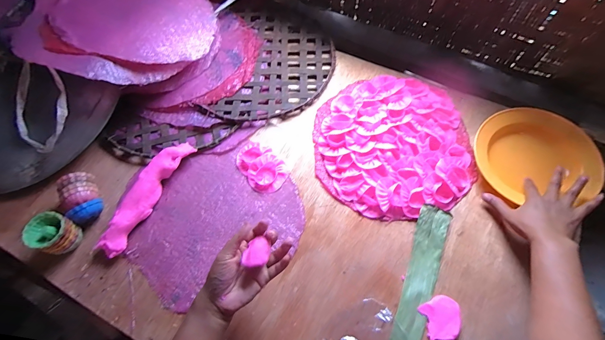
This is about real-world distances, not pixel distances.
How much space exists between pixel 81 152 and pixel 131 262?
262 mm

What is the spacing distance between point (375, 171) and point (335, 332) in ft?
0.979

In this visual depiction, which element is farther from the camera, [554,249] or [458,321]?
[458,321]

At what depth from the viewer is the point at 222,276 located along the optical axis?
415 millimetres

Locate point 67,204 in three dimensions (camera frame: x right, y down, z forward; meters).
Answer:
(-0.433, 0.064, 0.553)

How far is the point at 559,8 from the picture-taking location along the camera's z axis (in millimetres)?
599

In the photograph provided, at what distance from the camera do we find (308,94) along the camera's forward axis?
0.694m

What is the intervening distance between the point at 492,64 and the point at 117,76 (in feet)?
2.806

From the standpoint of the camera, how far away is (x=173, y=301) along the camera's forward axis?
20.48 inches

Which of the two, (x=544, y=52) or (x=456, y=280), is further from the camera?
(x=544, y=52)

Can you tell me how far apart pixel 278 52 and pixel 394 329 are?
0.650 metres

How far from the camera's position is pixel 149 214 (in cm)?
58.1

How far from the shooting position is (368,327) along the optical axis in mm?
499

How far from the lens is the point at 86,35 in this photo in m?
0.591

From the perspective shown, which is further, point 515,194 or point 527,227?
point 515,194

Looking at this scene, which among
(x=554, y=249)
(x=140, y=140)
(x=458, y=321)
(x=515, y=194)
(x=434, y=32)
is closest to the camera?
(x=554, y=249)

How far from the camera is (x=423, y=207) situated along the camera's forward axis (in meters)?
0.568

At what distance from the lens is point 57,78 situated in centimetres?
55.0

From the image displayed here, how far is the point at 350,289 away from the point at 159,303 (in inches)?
13.05

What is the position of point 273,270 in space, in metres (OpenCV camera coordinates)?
(-0.042, 0.147, 0.441)

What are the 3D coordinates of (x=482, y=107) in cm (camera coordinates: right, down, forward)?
(40.0, -13.9, 66.9)

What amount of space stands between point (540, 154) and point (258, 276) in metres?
0.588

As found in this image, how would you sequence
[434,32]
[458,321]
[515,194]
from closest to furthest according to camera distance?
[458,321], [515,194], [434,32]
